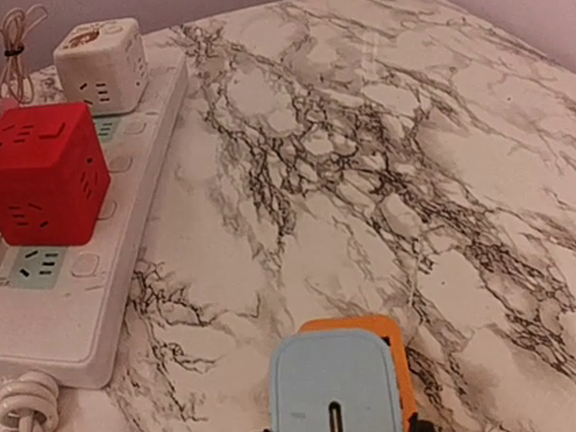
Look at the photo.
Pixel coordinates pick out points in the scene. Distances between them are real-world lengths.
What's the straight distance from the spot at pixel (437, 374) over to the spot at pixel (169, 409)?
approx. 13.8 cm
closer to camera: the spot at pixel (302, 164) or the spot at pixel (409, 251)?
the spot at pixel (409, 251)
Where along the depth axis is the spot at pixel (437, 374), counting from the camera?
approx. 22.6 cm
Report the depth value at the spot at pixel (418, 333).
approx. 24.3 cm
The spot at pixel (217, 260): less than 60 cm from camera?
yes
